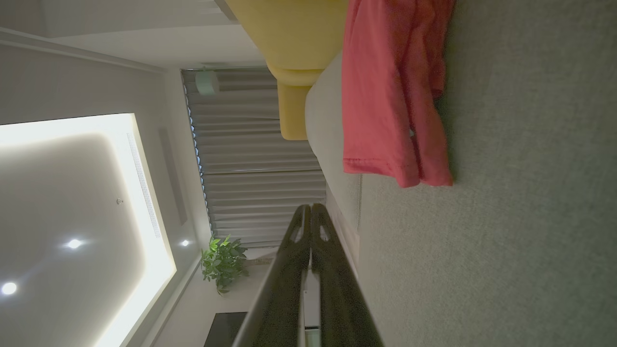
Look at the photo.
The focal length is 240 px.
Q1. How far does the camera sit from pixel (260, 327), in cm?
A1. 5.5

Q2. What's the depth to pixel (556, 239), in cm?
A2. 10.5

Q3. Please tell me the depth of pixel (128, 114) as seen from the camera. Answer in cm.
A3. 243.8

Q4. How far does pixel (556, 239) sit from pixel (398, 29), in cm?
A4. 14.6

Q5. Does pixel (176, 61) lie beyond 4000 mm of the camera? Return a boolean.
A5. false

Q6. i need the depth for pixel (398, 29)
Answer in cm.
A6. 15.1

